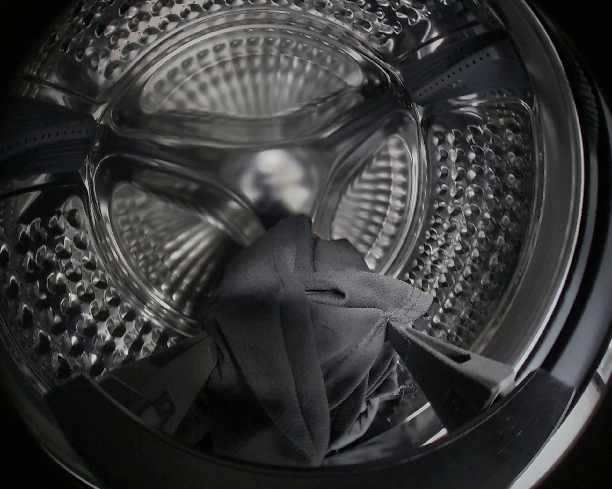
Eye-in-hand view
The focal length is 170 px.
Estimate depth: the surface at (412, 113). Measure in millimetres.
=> 184 mm
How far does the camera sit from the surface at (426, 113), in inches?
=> 6.9 in
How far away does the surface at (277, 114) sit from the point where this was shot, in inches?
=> 5.5 in
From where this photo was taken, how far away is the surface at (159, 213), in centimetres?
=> 14.5 cm
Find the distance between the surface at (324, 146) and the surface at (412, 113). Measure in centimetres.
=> 17.7 cm
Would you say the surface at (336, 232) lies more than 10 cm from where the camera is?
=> Yep
